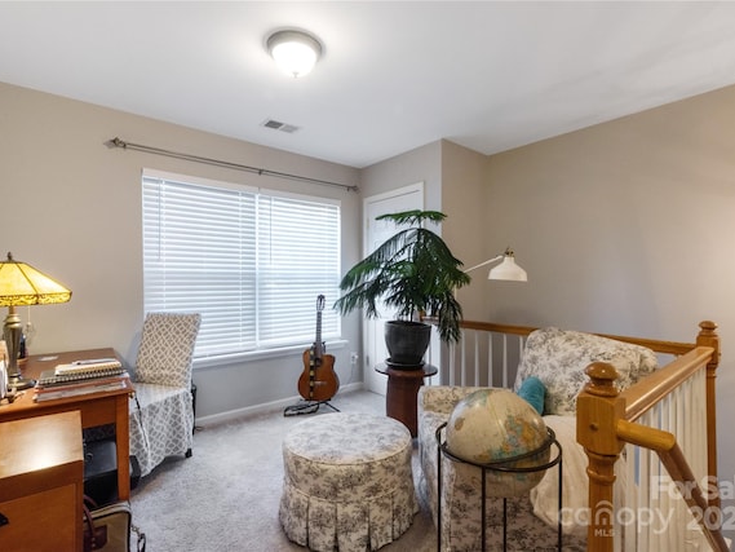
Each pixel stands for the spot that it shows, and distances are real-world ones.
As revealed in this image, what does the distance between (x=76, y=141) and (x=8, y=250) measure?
0.86 meters

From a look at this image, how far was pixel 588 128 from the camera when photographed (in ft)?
9.41

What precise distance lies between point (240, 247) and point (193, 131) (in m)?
1.04

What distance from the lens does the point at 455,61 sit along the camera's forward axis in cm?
206

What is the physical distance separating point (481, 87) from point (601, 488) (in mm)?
2298

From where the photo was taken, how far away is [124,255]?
2738 millimetres

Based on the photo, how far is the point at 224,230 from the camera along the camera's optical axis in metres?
3.20

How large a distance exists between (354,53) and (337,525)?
7.87 feet

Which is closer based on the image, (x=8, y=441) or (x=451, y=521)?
(x=8, y=441)

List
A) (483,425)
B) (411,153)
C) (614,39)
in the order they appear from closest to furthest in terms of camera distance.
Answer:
1. (483,425)
2. (614,39)
3. (411,153)

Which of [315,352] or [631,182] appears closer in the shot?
[631,182]

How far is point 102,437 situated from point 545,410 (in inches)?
107

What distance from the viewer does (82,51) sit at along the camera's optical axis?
2.01m

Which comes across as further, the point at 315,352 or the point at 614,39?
the point at 315,352

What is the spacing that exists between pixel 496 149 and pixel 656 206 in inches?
55.3

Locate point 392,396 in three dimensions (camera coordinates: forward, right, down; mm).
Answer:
(2566, 178, 862)

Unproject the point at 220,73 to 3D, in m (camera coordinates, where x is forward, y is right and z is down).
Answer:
(2.21, -0.90, -1.24)

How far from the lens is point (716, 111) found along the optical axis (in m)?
2.29

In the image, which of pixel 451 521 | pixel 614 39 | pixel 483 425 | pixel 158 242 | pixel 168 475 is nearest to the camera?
pixel 483 425

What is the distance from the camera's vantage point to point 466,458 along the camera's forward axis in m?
0.93

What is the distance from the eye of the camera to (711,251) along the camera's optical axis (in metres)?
2.32

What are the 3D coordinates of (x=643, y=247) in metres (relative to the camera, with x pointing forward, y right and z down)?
(2.60, 2.03, -0.21)

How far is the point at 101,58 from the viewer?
6.83ft
